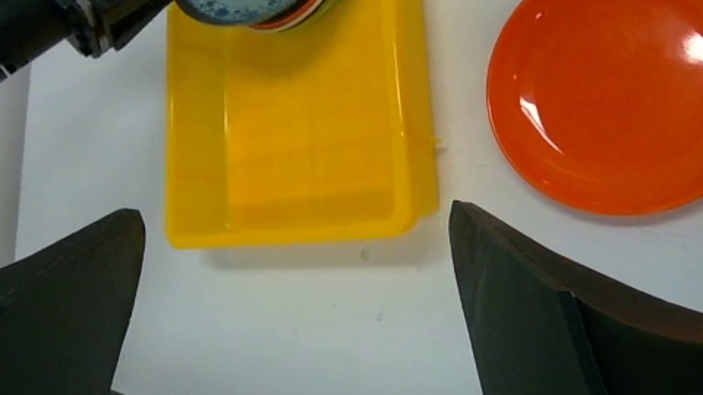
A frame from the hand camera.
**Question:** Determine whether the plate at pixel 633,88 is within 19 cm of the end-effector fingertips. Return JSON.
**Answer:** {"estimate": false}

